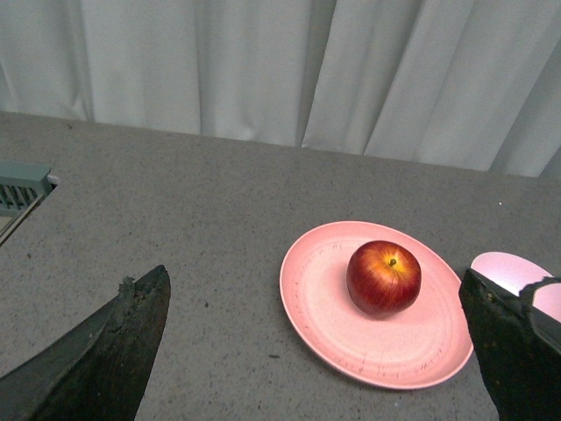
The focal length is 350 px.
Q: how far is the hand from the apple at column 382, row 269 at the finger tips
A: 28 cm
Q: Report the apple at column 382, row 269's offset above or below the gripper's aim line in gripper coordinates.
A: 16 cm down
